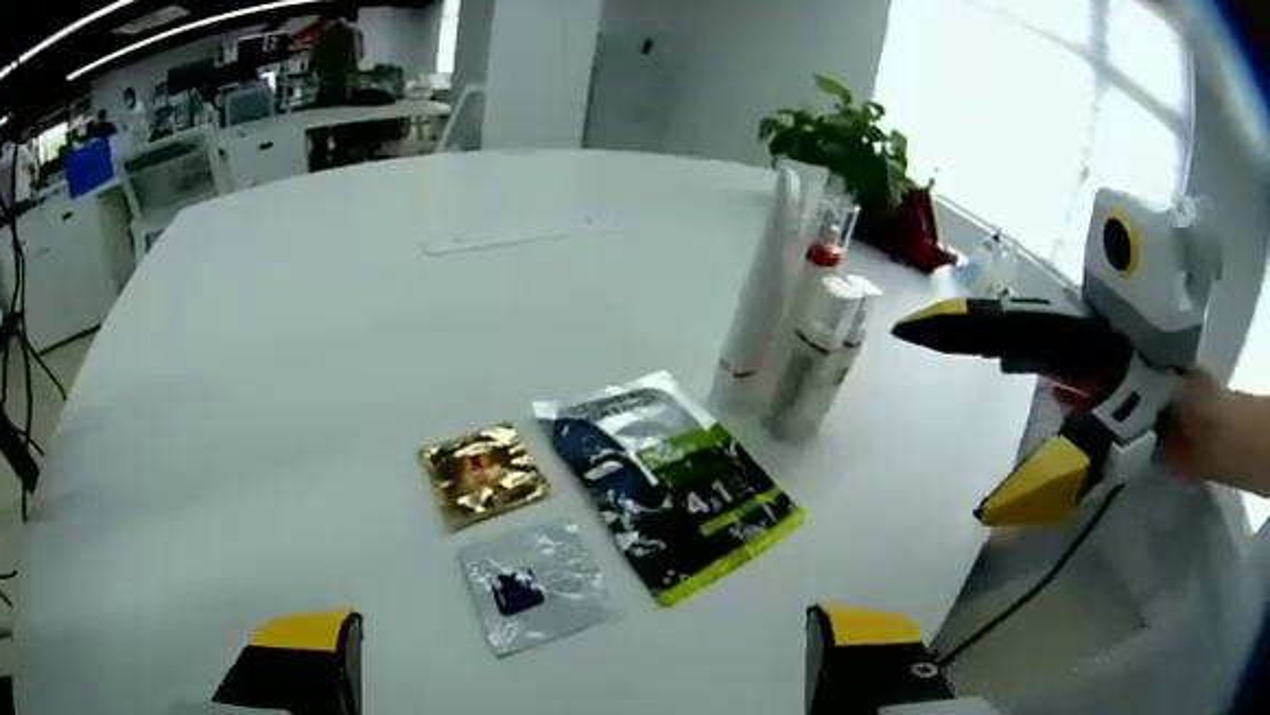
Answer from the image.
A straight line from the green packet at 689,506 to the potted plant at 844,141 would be 35.5 inches long.
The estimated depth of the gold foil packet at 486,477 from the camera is 10.5 inches.
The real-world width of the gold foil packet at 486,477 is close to 2.4 inches.
